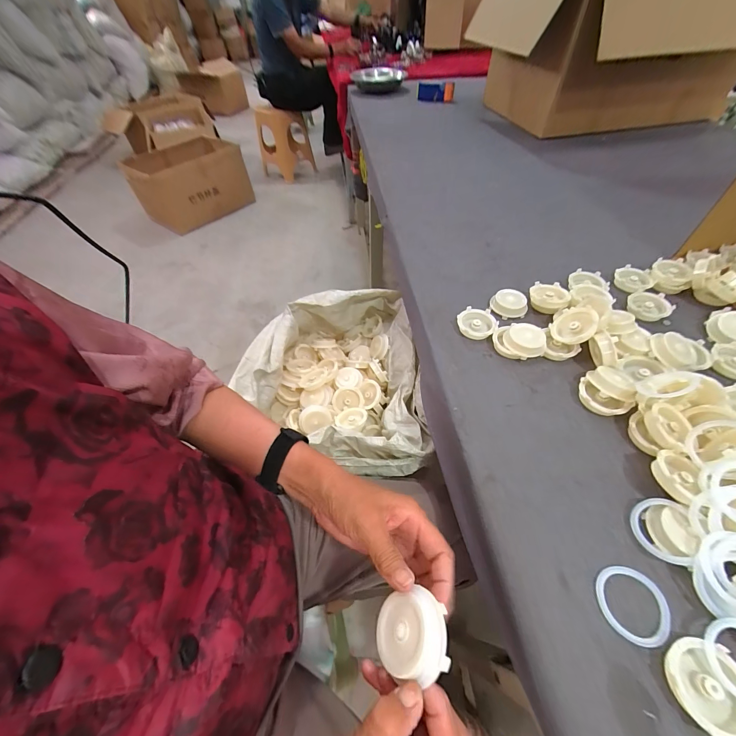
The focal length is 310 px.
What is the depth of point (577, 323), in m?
0.436
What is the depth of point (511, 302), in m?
0.494
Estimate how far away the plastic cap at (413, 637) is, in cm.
22.7
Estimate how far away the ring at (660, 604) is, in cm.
28.0
